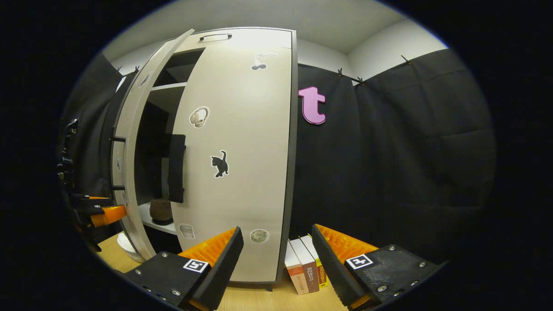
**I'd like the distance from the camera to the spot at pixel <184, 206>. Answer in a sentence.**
It's about 251 mm away.

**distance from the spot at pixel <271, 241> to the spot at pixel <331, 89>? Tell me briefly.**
approx 1000 mm

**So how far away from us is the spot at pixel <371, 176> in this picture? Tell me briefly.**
Around 788 mm.

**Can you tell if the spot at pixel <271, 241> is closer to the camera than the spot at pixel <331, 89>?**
Yep.

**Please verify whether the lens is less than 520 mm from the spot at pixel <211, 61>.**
Yep.

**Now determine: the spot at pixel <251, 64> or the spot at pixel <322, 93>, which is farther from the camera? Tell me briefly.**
The spot at pixel <322, 93>.

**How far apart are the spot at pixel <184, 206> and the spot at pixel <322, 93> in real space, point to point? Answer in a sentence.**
My estimate is 946 mm.

